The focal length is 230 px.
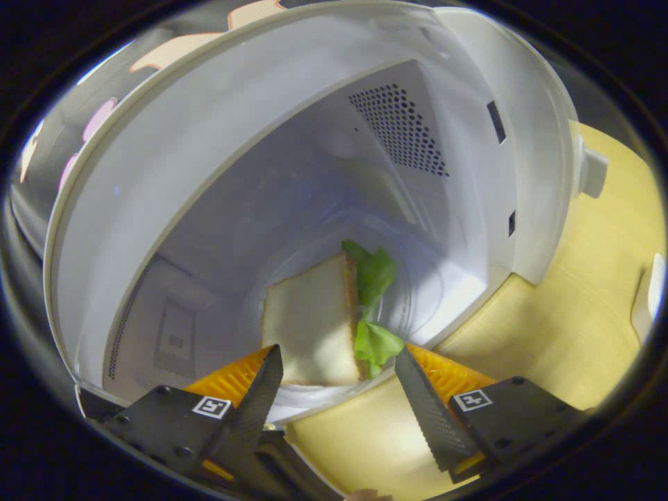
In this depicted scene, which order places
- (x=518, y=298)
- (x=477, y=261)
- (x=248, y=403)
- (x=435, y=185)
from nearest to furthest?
1. (x=248, y=403)
2. (x=435, y=185)
3. (x=477, y=261)
4. (x=518, y=298)

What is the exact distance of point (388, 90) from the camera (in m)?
0.068

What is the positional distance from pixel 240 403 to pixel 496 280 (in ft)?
0.672

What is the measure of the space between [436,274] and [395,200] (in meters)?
0.083

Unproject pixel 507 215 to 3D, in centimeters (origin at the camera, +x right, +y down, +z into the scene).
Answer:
(10.6, -2.5, 10.4)

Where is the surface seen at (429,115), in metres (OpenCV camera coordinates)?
(0.037, -0.060, 0.066)

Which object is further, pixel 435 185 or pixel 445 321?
pixel 445 321

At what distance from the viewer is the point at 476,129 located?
6.4cm

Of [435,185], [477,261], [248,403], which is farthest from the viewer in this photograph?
[477,261]

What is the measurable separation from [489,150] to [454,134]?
0.074ft

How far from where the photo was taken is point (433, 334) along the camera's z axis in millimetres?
154

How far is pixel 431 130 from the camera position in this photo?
7.4 cm

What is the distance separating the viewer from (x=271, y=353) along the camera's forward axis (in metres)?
0.131

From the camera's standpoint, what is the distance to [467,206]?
102 millimetres

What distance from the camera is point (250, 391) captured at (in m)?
0.083

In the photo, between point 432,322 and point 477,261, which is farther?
point 432,322

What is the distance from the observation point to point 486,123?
0.062 m

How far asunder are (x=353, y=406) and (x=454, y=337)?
0.433 feet

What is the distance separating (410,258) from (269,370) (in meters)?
0.164

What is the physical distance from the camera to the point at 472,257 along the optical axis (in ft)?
0.458

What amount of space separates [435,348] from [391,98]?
22.5cm

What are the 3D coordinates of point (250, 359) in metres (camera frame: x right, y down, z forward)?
(-0.053, 0.077, 0.118)
